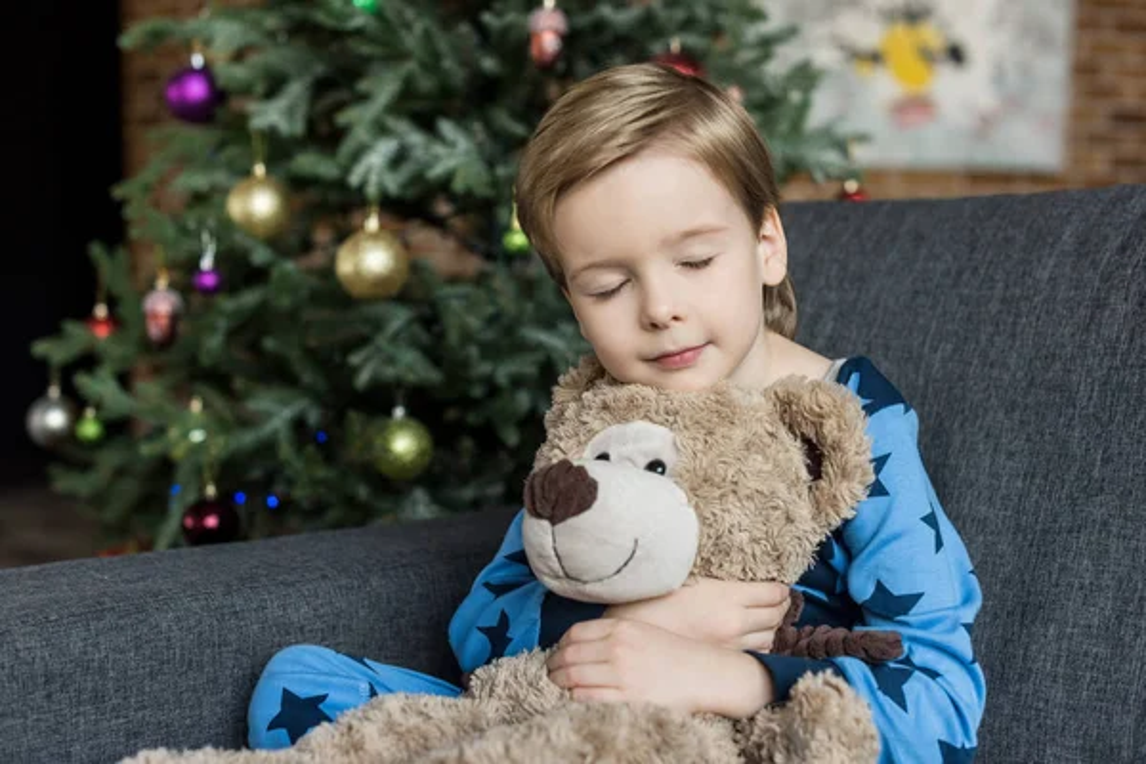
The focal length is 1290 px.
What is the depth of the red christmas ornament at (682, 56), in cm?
218.2
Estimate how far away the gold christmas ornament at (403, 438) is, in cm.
215.6
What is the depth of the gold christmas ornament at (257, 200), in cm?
225.2
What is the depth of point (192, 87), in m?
2.35
